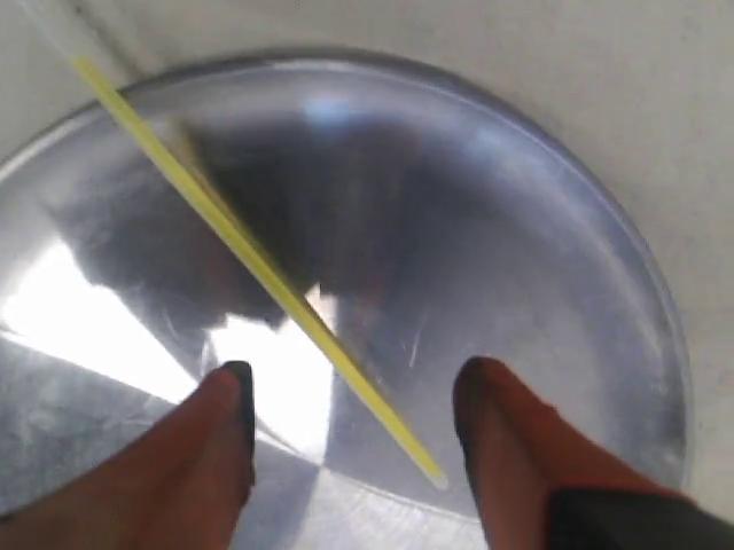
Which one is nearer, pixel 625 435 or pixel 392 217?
pixel 392 217

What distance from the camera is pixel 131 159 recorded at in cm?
16.1

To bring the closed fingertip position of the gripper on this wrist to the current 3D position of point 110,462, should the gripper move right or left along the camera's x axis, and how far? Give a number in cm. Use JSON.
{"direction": "left", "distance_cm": 3.4}

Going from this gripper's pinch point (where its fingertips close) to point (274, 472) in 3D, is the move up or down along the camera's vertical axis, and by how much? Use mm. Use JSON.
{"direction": "down", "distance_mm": 43}

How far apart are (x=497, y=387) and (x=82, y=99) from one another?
142mm

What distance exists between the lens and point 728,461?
0.23 m

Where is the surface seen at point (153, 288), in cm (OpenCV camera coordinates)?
(-6.6, 1.1, 17.6)

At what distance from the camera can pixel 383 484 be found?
20.2cm

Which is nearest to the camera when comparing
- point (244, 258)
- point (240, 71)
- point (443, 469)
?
point (240, 71)

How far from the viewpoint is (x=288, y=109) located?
6.37 inches

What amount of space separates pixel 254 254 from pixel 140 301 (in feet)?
0.12

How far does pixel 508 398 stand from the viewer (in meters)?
0.10

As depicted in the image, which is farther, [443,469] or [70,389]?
[443,469]

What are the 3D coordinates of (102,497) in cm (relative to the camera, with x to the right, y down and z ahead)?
(-3.1, 2.9, 6.8)

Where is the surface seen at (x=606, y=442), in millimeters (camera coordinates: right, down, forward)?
(87, 69, 207)

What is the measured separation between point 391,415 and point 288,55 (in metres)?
0.12

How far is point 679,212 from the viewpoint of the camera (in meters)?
0.21

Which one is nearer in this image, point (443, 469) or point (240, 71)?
point (240, 71)

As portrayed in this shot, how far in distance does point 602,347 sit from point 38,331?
18.3 centimetres

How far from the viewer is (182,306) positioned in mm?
178

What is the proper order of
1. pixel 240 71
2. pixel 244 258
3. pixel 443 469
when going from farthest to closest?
pixel 443 469
pixel 244 258
pixel 240 71

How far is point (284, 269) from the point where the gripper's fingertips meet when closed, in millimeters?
72

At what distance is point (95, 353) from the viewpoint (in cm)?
17.6

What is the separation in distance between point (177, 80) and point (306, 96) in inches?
1.40

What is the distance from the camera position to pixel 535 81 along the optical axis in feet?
0.63

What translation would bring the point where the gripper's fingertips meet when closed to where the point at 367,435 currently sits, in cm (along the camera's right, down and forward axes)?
(0.1, 3.2, 7.8)

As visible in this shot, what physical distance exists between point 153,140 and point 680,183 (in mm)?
181
